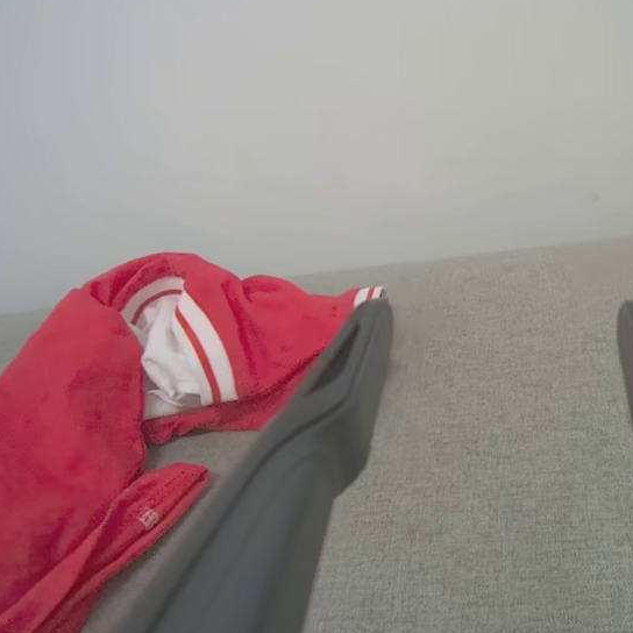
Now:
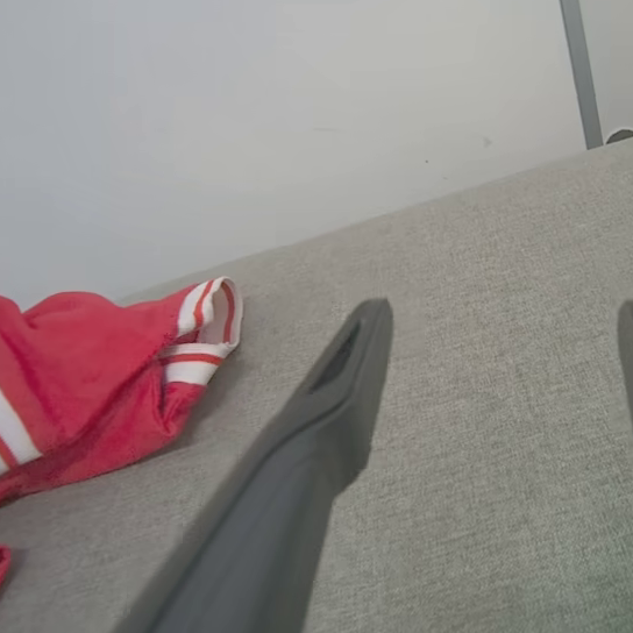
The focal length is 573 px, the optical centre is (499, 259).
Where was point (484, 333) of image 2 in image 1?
[599, 378]
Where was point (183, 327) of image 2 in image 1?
hidden
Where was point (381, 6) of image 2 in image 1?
[528, 64]
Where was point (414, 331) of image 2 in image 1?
[538, 363]
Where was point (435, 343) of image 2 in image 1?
[556, 378]
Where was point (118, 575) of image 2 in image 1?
hidden
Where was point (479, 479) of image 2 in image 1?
[591, 498]
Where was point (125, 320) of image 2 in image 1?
[316, 309]
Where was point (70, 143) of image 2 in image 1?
[240, 134]
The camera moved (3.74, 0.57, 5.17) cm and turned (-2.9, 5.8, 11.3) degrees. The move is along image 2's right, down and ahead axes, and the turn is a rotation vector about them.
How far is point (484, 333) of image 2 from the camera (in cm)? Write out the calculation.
Same point in image 1: (599, 378)
Lens distortion: small
With the camera's turn undone = (599, 378) rotated by (2.9, -5.8, -11.3) degrees = (558, 331)
Disparity in x = 558 - 484 = 74 px
Pixels from centre = 558 - 499 = 59 px
Depth = (focal length * move right - pixels from centre * move ahead) / disparity = (573 * 3.74 - 59 * 5.17) / 74 = (2143.02 - 305.03) / 74 = 1837.99 / 74 = 24.8 cm
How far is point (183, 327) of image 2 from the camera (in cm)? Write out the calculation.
Same point in image 1: hidden, so can't triangulate
Depth ≈ 24.6 cm
